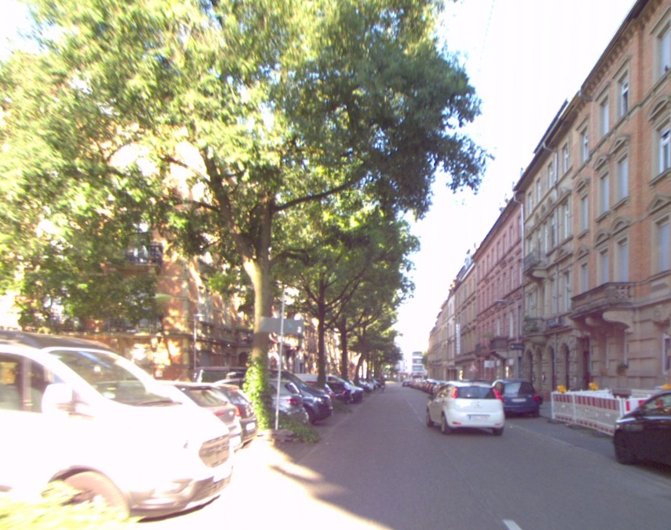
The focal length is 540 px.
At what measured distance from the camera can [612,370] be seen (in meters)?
21.5

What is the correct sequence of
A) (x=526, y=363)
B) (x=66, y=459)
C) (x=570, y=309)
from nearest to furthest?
(x=66, y=459) → (x=570, y=309) → (x=526, y=363)

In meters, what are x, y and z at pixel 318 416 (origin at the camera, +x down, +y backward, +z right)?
(5.03, -17.46, -0.53)

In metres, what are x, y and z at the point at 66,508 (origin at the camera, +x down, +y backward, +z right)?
(2.13, -4.63, -2.35)

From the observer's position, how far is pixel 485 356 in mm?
54233

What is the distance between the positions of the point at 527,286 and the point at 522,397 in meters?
19.4

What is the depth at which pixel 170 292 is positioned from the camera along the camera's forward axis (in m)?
28.2

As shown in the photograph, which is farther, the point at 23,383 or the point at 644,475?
the point at 644,475

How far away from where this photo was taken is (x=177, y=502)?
504 centimetres

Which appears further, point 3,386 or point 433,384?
point 433,384

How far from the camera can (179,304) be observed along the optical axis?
28147 millimetres

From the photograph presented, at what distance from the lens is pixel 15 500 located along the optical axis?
4.96 m

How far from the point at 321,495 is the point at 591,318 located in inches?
712

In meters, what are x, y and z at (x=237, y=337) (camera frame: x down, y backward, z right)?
(4.96, -36.50, -6.36)

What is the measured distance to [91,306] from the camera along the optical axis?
19581 millimetres

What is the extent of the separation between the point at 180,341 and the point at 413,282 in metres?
12.2

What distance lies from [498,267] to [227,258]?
121 feet

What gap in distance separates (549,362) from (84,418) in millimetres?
31089

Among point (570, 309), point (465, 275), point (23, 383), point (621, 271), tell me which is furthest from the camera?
point (465, 275)

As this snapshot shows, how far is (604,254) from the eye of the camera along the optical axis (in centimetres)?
2377

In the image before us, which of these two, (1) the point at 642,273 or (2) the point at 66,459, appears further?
(1) the point at 642,273

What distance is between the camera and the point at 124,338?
2729 centimetres

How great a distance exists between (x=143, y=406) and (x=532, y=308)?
3527cm
